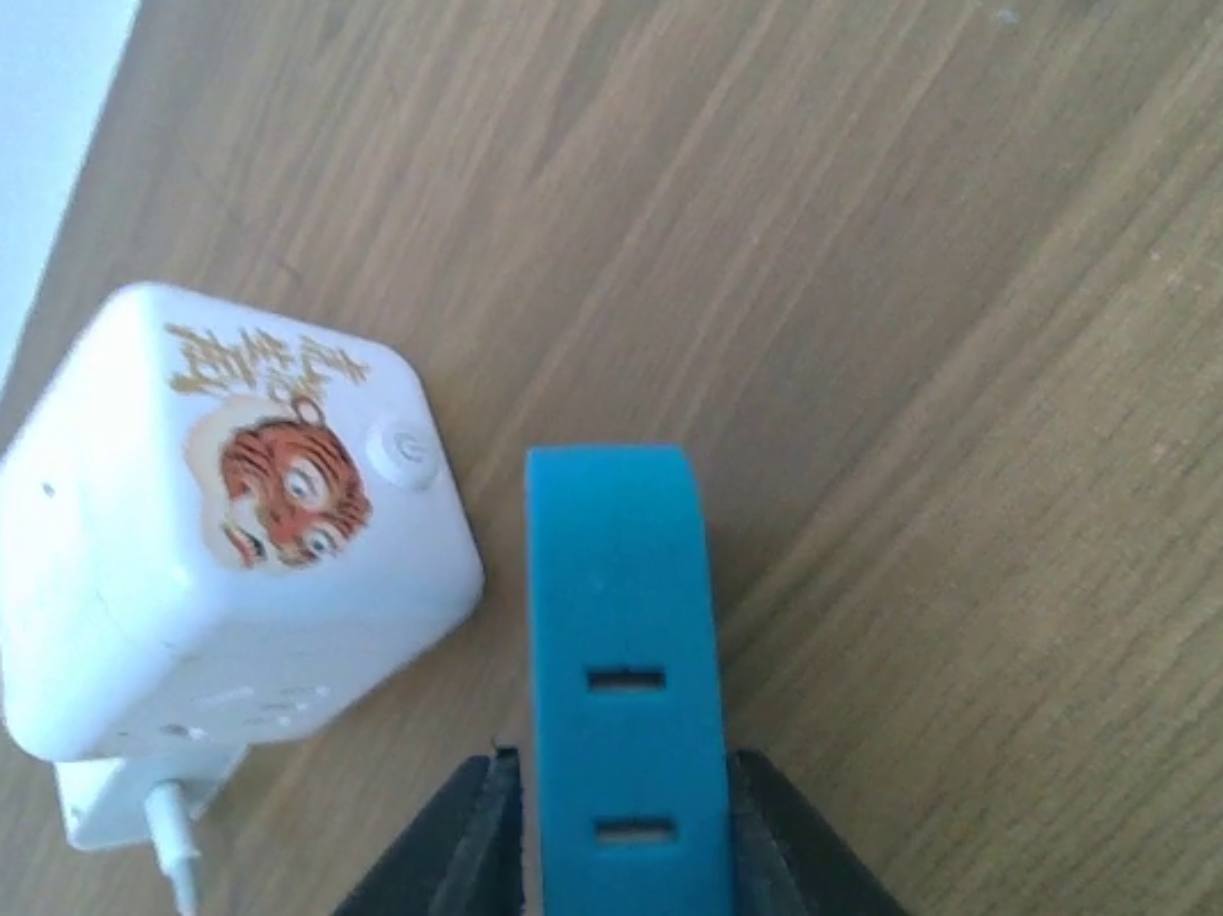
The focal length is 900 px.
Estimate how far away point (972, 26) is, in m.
0.111
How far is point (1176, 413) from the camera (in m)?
0.092
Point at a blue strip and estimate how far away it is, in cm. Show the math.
Position in the image: (624, 649)
Opposite edges: (537, 743), (723, 734)
Apparent size = √((723 − 537)² + (743 − 734)²) = 186 px
True size ≈ 1.6 cm
Distance from the camera = focal length × true size / apparent size = 900 × 1.6 / 186 = 7.7 cm
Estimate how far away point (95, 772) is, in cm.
18.3
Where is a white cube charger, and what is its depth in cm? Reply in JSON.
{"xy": [232, 541], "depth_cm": 11.8}
